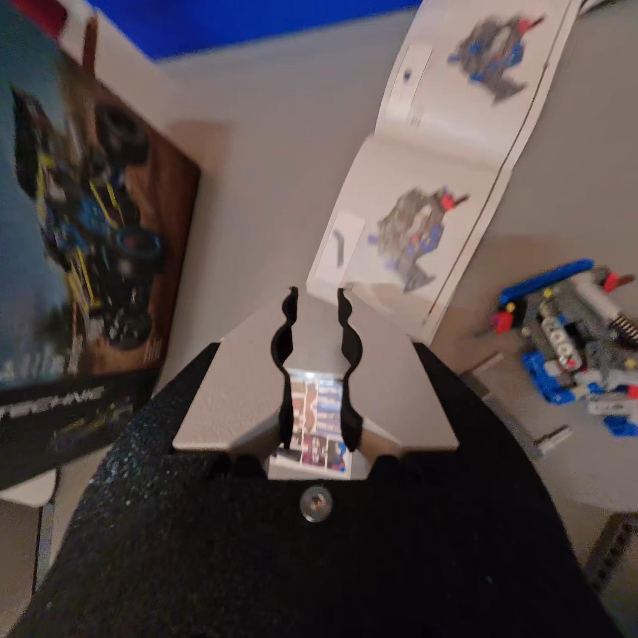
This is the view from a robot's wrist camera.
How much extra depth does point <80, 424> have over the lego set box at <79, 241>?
2.6 centimetres.
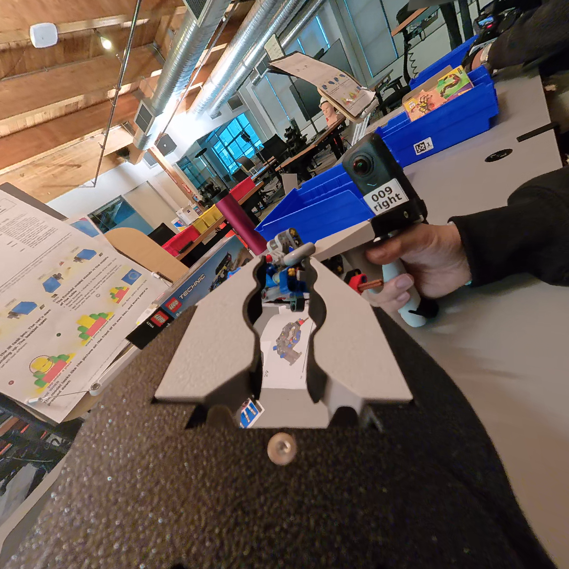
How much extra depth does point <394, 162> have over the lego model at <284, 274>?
11.0 centimetres.
